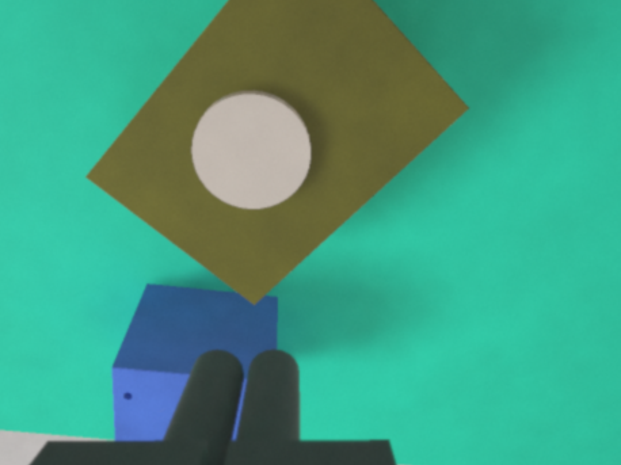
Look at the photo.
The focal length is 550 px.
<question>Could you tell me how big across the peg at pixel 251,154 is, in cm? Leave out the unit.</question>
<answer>4.8</answer>
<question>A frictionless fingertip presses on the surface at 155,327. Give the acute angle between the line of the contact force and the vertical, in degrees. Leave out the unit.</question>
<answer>90</answer>
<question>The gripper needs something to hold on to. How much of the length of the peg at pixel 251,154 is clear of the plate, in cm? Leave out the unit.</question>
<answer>0.7</answer>
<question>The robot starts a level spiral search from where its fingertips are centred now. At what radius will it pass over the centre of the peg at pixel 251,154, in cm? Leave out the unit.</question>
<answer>0.6</answer>
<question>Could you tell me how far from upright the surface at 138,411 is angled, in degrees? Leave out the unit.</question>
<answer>90</answer>
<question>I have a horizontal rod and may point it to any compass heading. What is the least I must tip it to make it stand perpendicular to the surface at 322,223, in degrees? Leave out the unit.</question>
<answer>90</answer>
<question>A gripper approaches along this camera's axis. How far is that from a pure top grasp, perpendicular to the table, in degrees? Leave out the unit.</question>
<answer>27</answer>
